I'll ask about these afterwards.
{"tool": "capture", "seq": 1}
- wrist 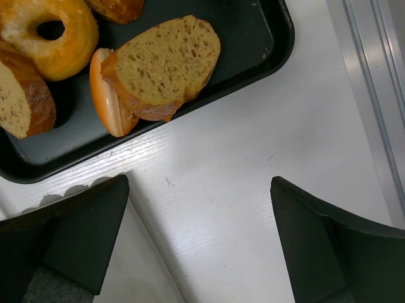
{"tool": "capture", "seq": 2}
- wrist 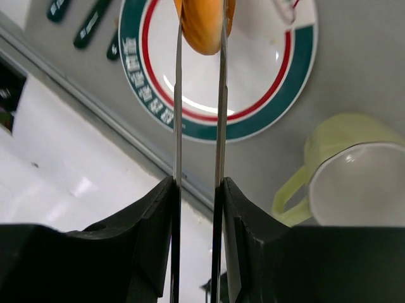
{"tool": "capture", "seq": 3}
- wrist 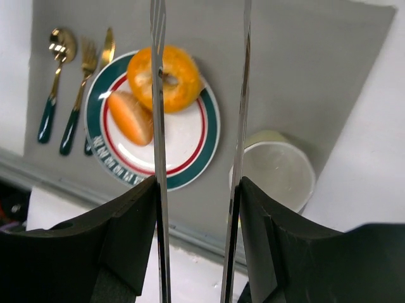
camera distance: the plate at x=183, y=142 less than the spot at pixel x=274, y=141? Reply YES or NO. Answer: NO
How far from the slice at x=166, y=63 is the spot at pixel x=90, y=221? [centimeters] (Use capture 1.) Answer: 16.0 centimeters
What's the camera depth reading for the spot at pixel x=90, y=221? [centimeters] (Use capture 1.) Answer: 10.4 centimeters
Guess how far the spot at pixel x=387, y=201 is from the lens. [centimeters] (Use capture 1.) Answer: 30.1 centimeters
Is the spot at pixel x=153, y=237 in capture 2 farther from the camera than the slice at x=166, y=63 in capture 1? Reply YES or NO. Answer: NO
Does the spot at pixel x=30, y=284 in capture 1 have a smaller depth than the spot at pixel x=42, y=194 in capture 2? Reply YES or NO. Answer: YES
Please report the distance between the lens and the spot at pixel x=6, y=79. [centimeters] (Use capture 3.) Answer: 40.0 centimeters
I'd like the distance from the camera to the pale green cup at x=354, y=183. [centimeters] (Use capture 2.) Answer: 17.0 centimeters
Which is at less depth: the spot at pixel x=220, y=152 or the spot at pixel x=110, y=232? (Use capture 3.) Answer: the spot at pixel x=110, y=232
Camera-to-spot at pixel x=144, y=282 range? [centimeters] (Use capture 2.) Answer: 8.2 centimeters
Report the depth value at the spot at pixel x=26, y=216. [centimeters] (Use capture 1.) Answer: 8.7 centimeters
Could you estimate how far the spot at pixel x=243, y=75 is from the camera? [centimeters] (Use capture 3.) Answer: 32.4 centimeters
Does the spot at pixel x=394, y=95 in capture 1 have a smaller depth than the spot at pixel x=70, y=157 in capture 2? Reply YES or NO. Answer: YES
